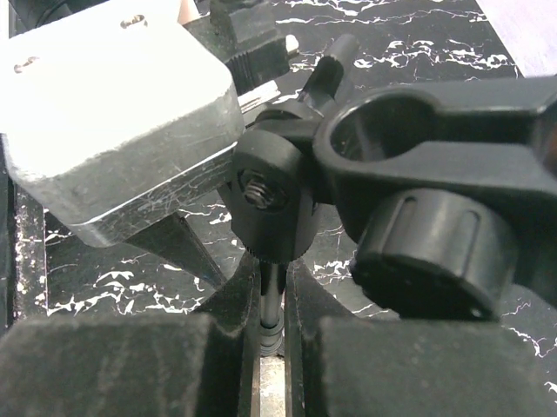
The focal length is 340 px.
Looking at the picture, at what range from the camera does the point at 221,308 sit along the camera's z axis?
84 mm

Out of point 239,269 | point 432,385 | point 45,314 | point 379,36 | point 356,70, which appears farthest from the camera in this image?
point 379,36

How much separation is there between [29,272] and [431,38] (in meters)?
0.645

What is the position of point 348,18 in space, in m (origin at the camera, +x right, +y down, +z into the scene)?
(0.111, -0.310, 0.542)

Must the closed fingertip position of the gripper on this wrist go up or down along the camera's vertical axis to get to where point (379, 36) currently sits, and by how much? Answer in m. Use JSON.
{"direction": "up", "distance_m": 0.299}

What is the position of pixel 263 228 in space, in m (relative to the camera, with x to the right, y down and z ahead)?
(-0.004, 0.004, 0.089)

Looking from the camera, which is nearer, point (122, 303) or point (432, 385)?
point (432, 385)

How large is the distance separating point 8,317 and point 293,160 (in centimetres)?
39.6

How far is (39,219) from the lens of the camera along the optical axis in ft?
1.215

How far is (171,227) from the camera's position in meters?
0.135

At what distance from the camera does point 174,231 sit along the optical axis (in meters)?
0.139

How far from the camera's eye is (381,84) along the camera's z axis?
49.9 centimetres

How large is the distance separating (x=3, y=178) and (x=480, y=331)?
489 mm

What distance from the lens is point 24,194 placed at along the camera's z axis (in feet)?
1.255

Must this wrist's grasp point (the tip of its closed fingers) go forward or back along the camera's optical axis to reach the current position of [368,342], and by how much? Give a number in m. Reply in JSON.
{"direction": "back", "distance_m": 0.109}

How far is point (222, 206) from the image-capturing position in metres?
0.400

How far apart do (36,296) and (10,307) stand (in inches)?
1.02

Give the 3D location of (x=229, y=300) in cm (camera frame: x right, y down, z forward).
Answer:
(-1.3, 2.4, 9.1)

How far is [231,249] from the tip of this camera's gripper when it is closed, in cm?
24.0

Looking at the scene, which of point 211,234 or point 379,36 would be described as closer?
point 211,234

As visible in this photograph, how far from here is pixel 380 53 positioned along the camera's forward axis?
52.2 cm

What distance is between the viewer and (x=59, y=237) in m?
0.365

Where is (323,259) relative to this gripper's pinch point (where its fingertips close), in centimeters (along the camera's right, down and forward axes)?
(5.2, 3.4, 24.2)

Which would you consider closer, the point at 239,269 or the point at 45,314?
the point at 239,269

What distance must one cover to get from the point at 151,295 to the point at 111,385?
350 millimetres

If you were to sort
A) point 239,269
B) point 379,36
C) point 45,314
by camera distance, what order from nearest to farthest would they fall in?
1. point 239,269
2. point 45,314
3. point 379,36
